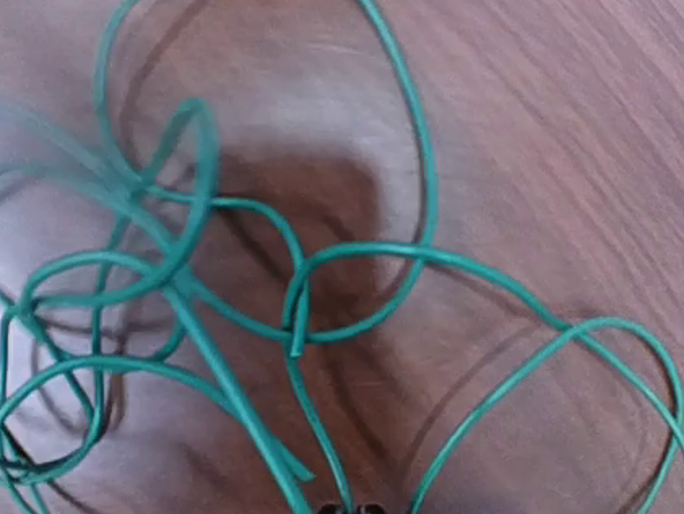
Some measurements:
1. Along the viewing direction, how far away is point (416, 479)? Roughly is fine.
110 mm
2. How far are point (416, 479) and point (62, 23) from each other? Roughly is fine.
121 mm
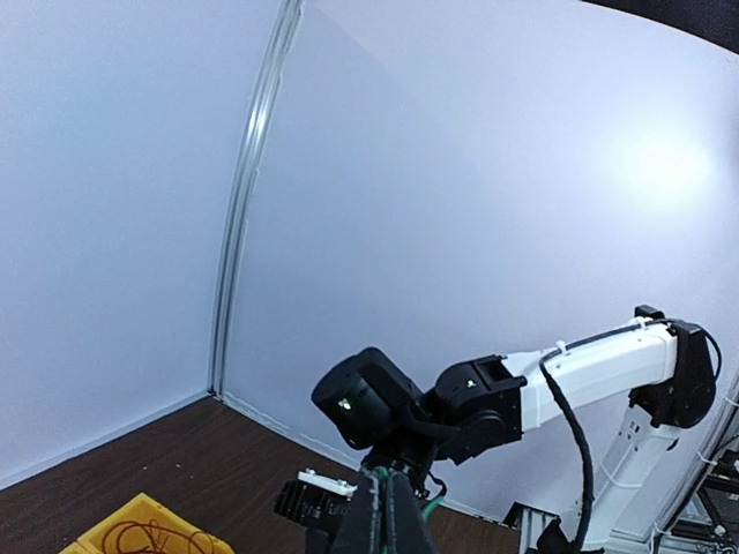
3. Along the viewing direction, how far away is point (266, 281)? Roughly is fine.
779 mm
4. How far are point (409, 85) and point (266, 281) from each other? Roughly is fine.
473 mm
